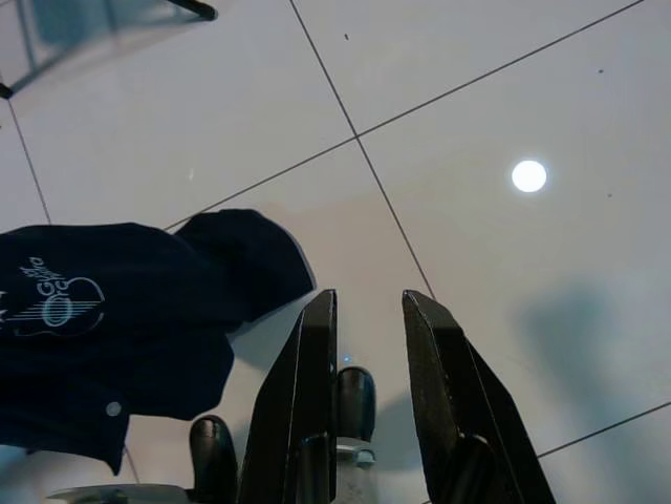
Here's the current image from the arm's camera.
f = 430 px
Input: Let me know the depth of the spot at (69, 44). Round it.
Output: 32 inches
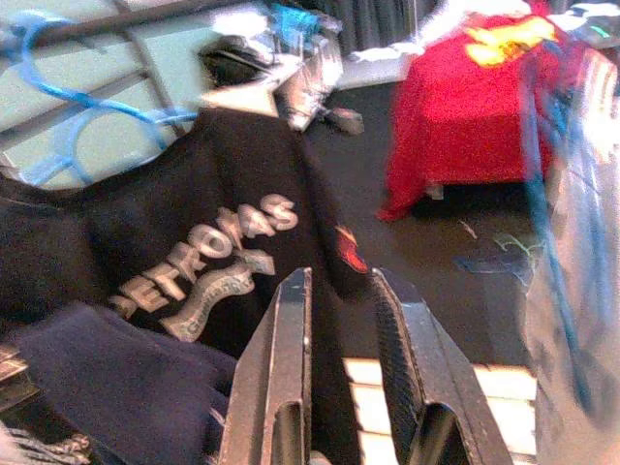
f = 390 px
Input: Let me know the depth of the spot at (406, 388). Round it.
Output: 3 inches
